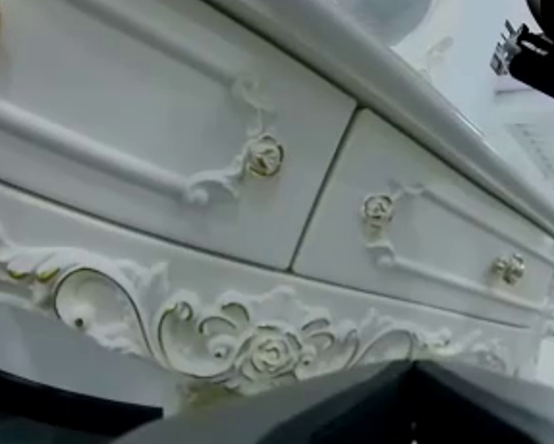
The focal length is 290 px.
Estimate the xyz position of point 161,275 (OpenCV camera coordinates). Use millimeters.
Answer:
(-61, 27, 162)

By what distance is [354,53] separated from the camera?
0.147 metres

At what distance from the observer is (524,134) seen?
2.567 m

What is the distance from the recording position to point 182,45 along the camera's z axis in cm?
13.9

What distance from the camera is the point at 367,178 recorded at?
0.612ft

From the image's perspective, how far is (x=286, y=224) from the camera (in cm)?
18.0

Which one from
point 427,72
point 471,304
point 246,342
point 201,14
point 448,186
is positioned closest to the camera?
point 201,14

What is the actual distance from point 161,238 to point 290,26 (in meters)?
0.126

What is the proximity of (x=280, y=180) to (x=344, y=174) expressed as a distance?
0.137ft

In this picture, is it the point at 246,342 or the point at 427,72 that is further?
the point at 427,72

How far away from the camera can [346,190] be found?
18.5cm

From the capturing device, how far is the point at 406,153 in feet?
0.617

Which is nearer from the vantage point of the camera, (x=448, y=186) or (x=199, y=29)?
(x=199, y=29)

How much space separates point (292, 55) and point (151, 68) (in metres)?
0.073

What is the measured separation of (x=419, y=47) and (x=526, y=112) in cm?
256.8

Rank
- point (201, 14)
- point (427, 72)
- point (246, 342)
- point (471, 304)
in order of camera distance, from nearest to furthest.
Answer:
point (201, 14) → point (246, 342) → point (471, 304) → point (427, 72)

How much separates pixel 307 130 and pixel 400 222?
0.094m

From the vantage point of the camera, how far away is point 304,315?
18.9 cm

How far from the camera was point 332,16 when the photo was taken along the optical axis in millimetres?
135

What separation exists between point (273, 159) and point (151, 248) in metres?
0.078

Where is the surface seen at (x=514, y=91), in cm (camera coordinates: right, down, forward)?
(227.5, -140.1, 212.2)

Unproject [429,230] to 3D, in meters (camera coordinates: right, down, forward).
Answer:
(0.116, 0.007, 0.205)

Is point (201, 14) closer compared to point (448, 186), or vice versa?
point (201, 14)
